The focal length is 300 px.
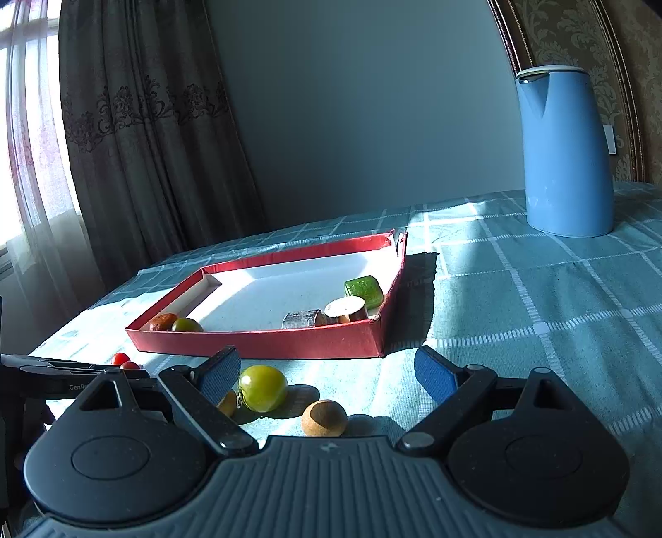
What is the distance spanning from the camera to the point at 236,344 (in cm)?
26.5

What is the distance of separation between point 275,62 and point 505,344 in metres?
1.423

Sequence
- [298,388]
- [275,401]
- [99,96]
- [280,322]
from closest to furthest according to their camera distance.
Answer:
1. [275,401]
2. [298,388]
3. [280,322]
4. [99,96]

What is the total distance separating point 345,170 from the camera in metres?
1.221

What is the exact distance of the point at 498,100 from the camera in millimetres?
798

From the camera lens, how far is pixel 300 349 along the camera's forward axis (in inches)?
9.72

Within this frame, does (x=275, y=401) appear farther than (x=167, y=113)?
No

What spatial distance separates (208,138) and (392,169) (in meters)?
0.842

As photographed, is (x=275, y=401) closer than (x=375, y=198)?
Yes

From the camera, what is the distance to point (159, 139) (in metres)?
1.038

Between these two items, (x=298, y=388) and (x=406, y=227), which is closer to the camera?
(x=298, y=388)

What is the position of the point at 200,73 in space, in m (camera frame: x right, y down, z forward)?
(-0.616, -0.980, 1.174)

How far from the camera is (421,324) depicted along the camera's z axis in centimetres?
25.3

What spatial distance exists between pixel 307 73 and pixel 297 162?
0.405 meters

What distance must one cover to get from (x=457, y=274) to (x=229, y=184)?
129.8 centimetres

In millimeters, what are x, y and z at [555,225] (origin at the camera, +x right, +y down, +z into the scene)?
(311, -68, 335)

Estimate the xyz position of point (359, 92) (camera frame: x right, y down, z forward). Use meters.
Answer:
(0.125, -0.705, 1.040)

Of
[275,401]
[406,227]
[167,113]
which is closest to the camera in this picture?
[275,401]

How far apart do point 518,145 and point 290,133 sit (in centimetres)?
93.6

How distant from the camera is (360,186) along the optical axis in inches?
48.00

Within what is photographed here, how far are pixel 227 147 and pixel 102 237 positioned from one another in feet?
2.455

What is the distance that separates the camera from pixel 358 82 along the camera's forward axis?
1024mm

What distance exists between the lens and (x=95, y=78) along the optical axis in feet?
2.480
